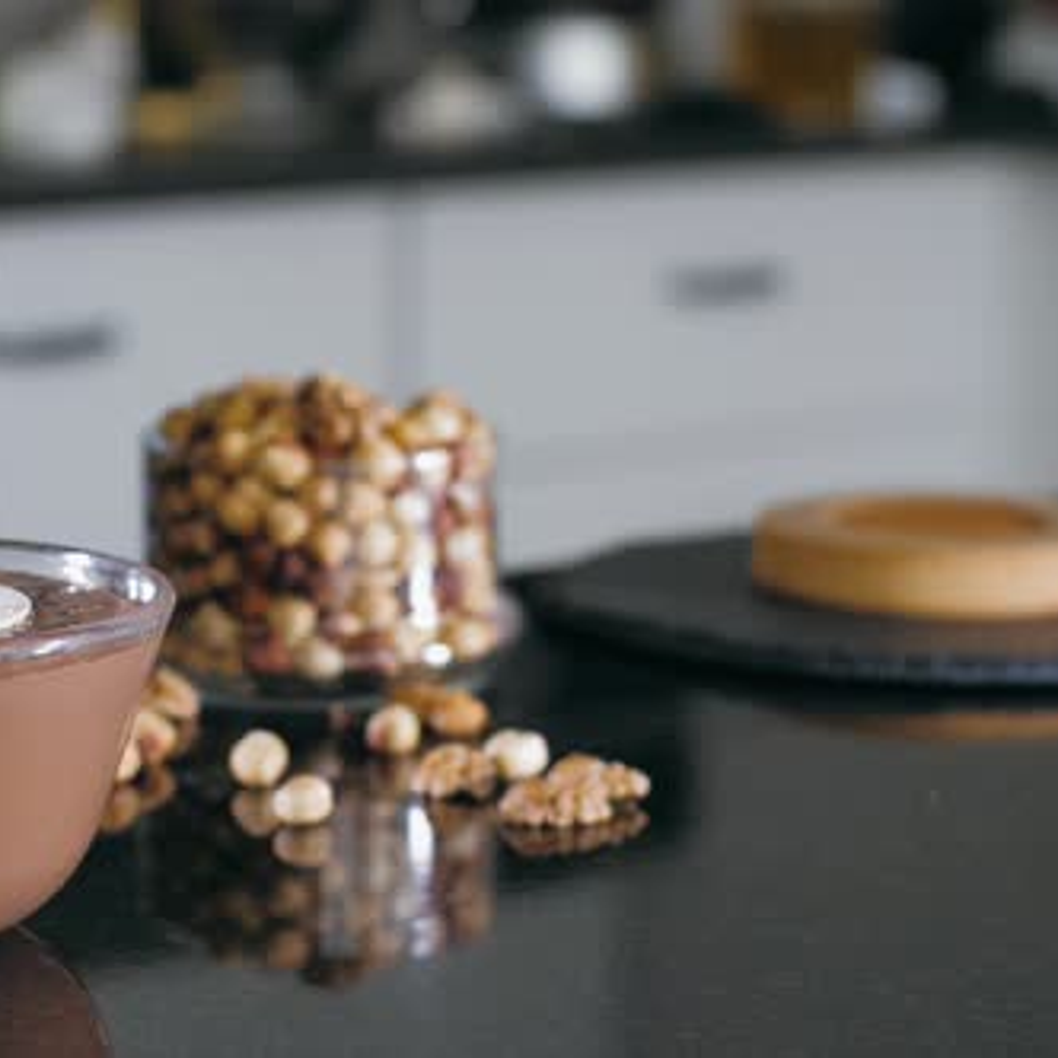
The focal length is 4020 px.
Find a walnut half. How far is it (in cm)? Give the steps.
Position in the image: (575, 795)
Endpoints: (501, 807), (648, 779)
Size in pixels = sqrt((648 - 501)^2 + (807 - 779)^2) = 150 px
Actual size ≈ 3.8 cm
Distance = focal length * actual size / size in pixels = 4020 * 3.8 / 150 = 101.8 cm
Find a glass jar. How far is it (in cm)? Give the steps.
Position in the image: (323, 540)
Endpoints: (151, 514), (495, 562)
Size in pixels = sqrt((495 - 151)^2 + (562 - 514)^2) = 347 px
Actual size ≈ 10.0 cm
Distance = focal length * actual size / size in pixels = 4020 * 10.0 / 347 = 115.9 cm
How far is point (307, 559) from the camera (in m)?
1.144
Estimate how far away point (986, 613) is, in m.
1.223
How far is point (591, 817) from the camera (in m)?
1.020
